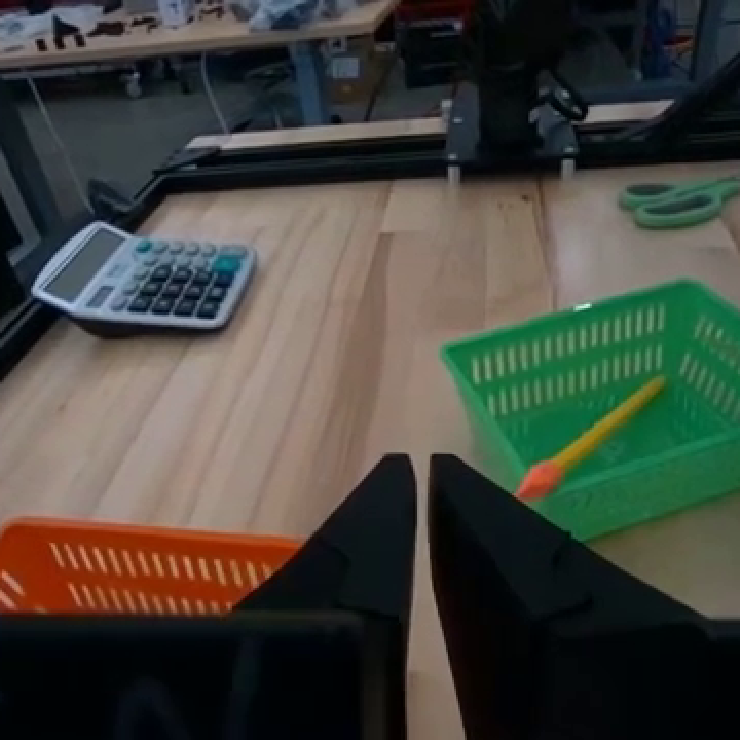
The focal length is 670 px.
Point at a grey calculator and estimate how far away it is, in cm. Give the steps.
Pixel: (132, 284)
Edges: (41, 270), (240, 300)
Size in pixels = sqrt((240 - 41)^2 + (300 - 270)^2) = 201 px
True size ≈ 15.4 cm
Distance from the camera = focal length * true size / size in pixels = 670 * 15.4 / 201 = 51.3 cm
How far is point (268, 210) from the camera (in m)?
0.654
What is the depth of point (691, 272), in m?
0.475
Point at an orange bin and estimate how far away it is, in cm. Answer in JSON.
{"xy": [60, 566], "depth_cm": 29.0}
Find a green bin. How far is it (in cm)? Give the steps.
Pixel: (549, 371)
Edges: (621, 297), (690, 504)
Size in pixels = sqrt((690 - 621)^2 + (504 - 297)^2) = 218 px
True size ≈ 11.0 cm
Distance from the camera = focal length * true size / size in pixels = 670 * 11.0 / 218 = 33.8 cm
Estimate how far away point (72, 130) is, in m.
3.589
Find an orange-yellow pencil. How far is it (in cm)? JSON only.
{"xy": [543, 475], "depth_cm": 28.7}
